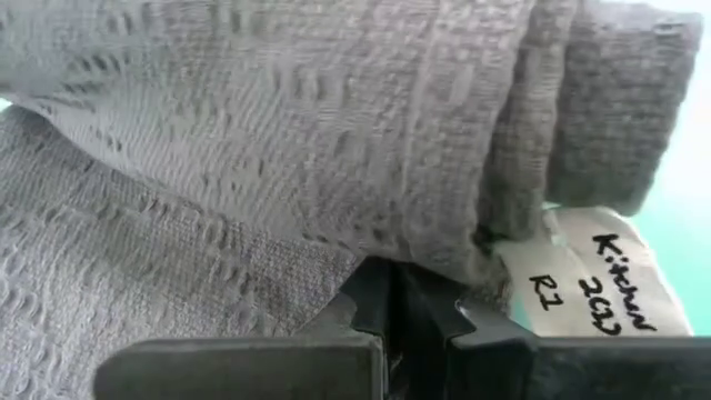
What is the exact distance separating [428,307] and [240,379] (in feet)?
0.139

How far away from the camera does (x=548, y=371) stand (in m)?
0.036

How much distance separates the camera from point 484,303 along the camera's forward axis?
0.232 ft

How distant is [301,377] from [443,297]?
4.3cm

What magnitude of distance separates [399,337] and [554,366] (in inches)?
2.10

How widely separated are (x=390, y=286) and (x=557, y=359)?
4.8 centimetres

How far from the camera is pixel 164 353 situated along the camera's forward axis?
3.5cm

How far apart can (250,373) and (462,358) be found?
0.032 meters

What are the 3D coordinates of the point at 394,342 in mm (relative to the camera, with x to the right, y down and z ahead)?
(9, 33, 85)

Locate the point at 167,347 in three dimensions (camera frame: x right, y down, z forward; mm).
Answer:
(-19, 14, 36)

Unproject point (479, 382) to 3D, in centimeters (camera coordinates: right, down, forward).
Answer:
(1.6, 2.4, 4.8)

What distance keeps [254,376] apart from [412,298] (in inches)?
1.92

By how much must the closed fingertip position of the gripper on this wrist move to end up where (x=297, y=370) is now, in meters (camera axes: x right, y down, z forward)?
(-0.016, -0.002, -0.074)

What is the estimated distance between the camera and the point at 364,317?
0.065 metres

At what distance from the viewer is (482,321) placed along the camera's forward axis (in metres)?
0.063

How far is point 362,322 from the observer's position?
63mm

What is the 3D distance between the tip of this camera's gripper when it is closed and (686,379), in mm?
77

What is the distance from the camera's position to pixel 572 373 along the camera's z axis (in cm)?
3.6

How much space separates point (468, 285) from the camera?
8.2 centimetres

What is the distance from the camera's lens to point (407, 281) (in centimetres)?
8.3
